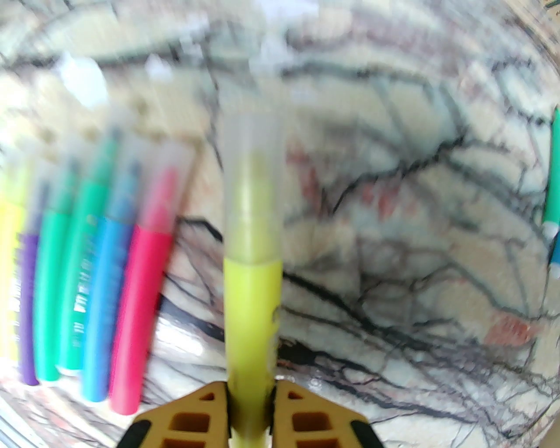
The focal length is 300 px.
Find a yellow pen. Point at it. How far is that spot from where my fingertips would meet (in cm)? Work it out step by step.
Where the fingertips would meet: at (259, 372), depth ≈ 9.0 cm
Yellow pen: at (253, 147), depth ≈ 6.8 cm
Ahead = object depth − fingertip depth = 6.8 − 9.0 = -2.2 cm
Right of the fingertips ≈ -0.2 cm
Down from the fingertips ≈ -6.8 cm
Straight-line distance = √(ahead² + right² + down²) = √((-2.2)² + (-0.2)² + (-6.8)²) = 7.1 cm
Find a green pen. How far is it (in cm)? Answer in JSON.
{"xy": [57, 213], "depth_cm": 11.0}
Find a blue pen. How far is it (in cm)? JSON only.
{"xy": [117, 224], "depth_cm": 10.9}
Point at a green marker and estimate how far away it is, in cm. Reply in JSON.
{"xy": [88, 210], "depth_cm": 10.9}
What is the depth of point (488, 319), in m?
0.118
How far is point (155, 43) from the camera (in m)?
0.121
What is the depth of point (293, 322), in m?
0.120
